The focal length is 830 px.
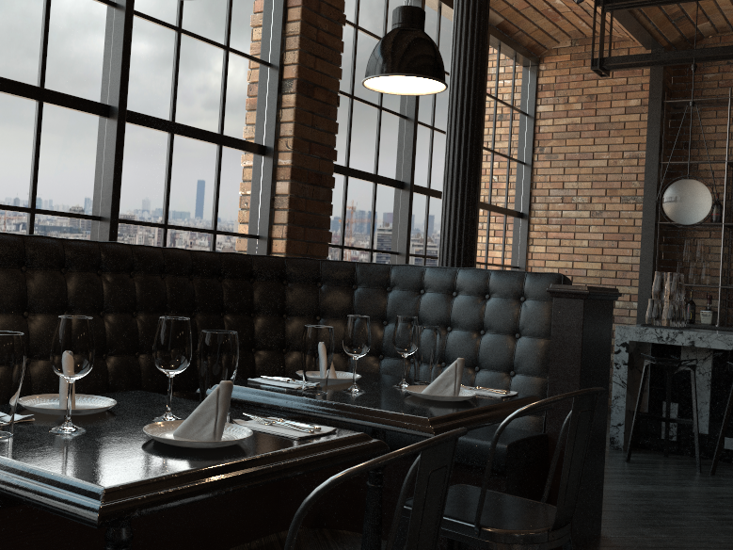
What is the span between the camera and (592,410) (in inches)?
95.6

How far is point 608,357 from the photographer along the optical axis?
13.0 feet

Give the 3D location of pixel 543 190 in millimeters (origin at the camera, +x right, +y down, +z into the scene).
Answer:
(1799, -860, 8560)

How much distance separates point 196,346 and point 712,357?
3.91 metres

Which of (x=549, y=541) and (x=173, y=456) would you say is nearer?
(x=173, y=456)

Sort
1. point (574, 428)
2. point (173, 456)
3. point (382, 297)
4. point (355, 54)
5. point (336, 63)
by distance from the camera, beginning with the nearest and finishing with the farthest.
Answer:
point (173, 456) → point (574, 428) → point (382, 297) → point (336, 63) → point (355, 54)

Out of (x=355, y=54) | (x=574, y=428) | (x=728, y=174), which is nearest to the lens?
(x=574, y=428)

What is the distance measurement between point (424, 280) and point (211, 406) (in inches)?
100

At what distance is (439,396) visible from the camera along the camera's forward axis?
2.60 m

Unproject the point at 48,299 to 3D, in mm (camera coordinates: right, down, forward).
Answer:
(-1228, 96, 3180)

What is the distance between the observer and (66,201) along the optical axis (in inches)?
155

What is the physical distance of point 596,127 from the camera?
829 cm

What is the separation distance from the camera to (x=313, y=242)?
5.32 metres

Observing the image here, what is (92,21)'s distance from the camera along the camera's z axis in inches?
158

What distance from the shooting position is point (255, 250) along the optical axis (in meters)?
5.13

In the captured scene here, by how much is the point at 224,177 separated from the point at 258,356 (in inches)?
50.1

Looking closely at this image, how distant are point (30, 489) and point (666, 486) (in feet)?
14.7

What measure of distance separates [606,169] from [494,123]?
122cm

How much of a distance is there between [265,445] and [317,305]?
2.50 metres

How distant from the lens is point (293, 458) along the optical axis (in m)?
1.74

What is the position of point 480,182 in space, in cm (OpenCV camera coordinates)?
(103, -84, 760)

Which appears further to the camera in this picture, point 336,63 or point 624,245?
point 624,245

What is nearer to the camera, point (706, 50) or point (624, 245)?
point (706, 50)
